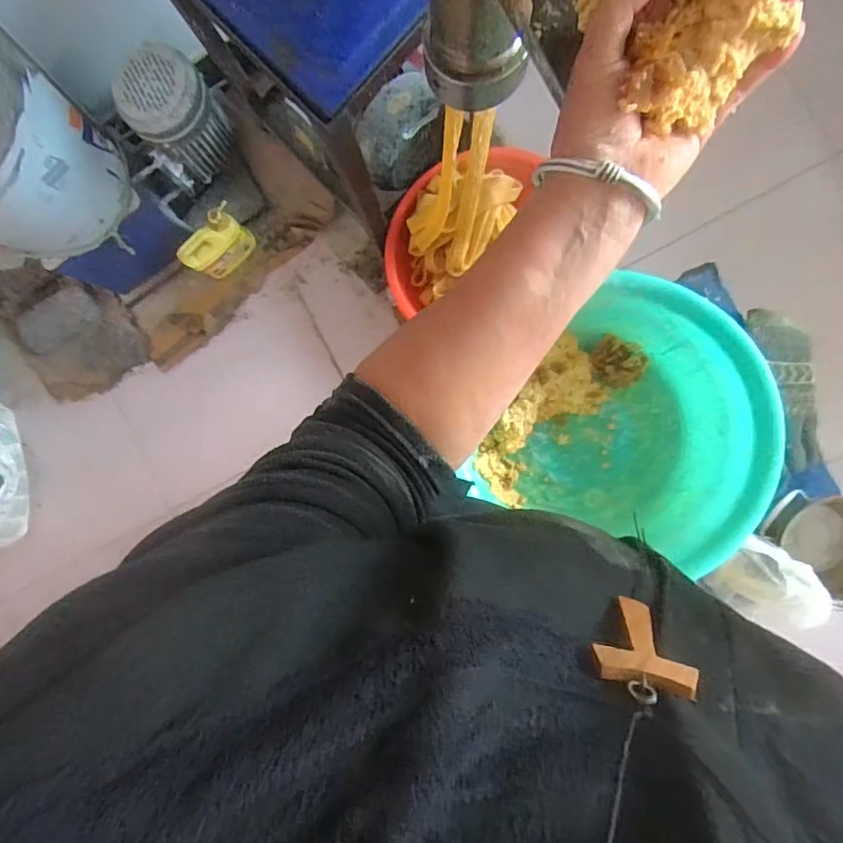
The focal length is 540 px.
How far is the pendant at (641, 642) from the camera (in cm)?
18.8
